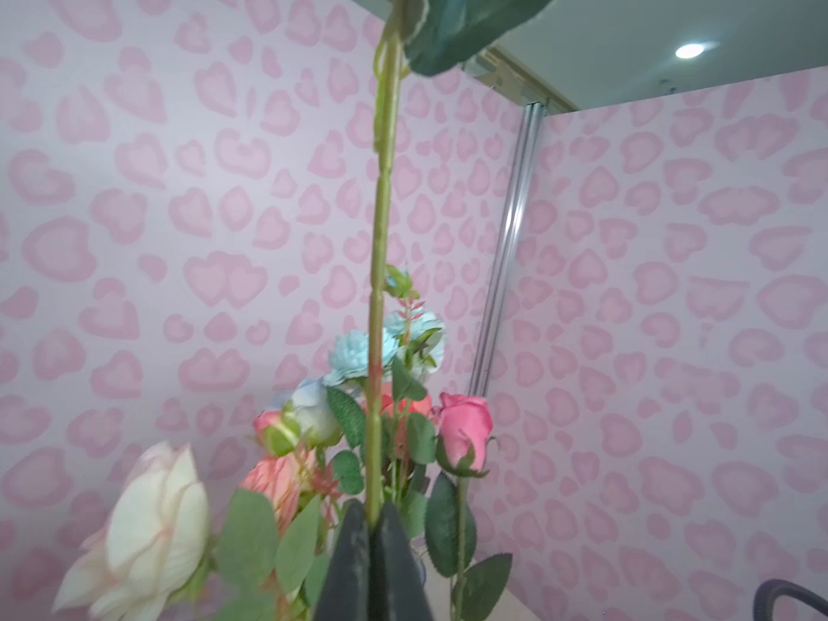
* **the peach-pink rose located at <463, 414> est. width:** 4.0 centimeters
* **the peach-pink rose located at <463, 414> / the green stem located at <463, 482> distance:** 4.9 centimeters
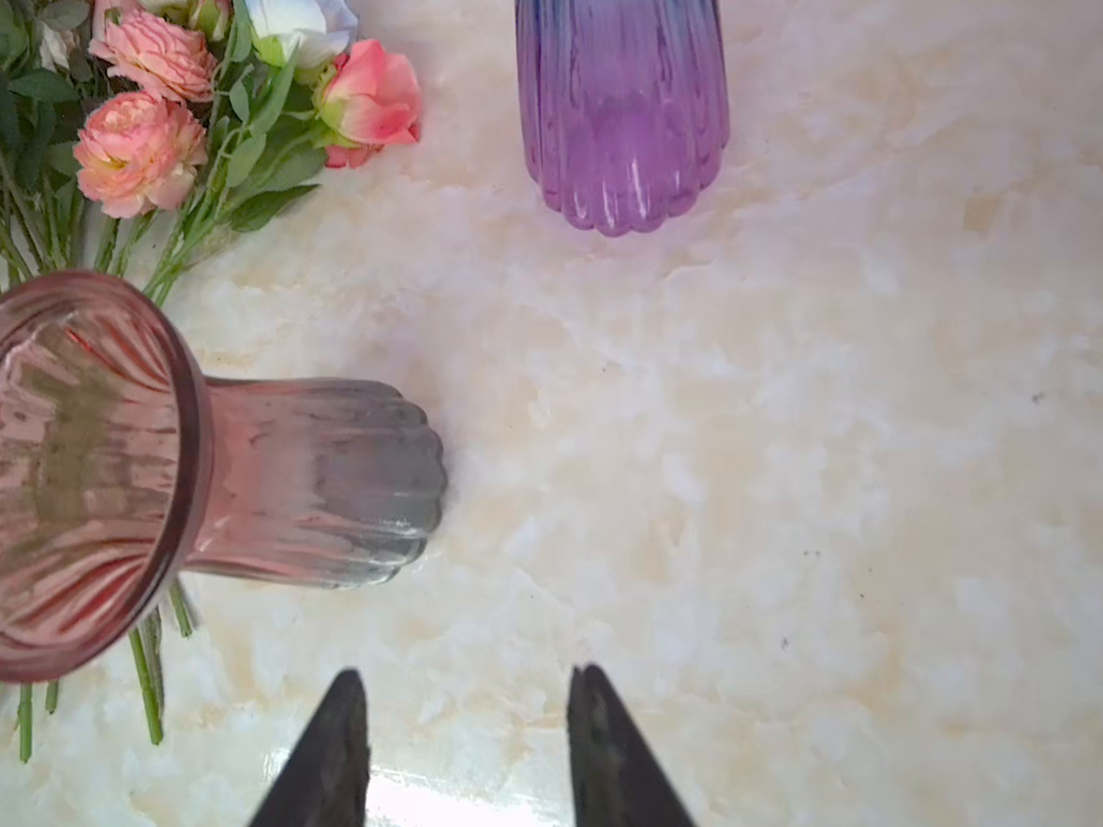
* **the peach-pink bloom located at <372, 91> est. width:** 6.3 centimeters
* **the peach-pink bloom located at <372, 91> / the pink vase located at <97, 469> distance:** 25.1 centimeters
